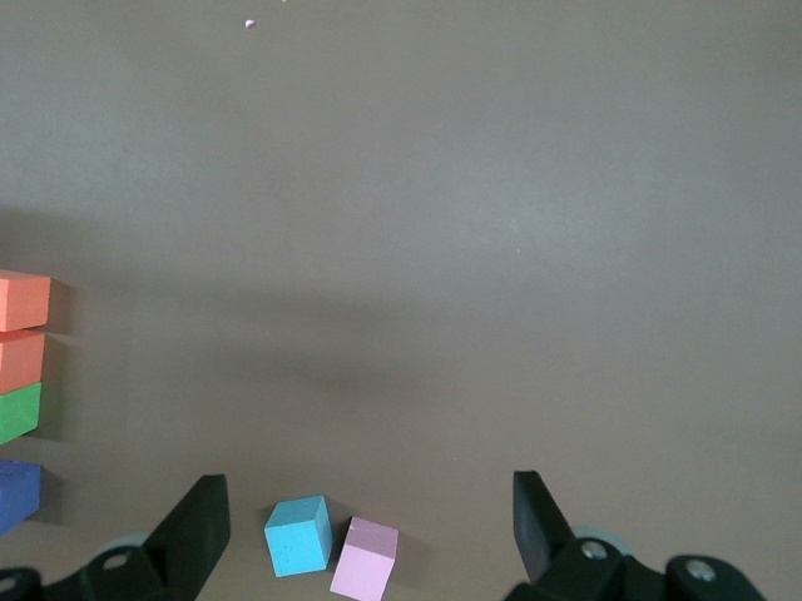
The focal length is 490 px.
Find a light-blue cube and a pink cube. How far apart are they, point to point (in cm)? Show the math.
Light-blue cube: at (297, 534), depth ≈ 54.5 cm
Pink cube: at (365, 559), depth ≈ 54.4 cm
Difference across the image ≈ 8.1 cm
Depth difference = 54.5 − 54.4 = 0.1 cm
Straight-line distance = √(difference across the image² + depth difference²) = √(8.1² + 0.1²) = 8.1 cm
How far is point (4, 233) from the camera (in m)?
0.579
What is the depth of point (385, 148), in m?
0.544
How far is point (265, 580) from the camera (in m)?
0.611
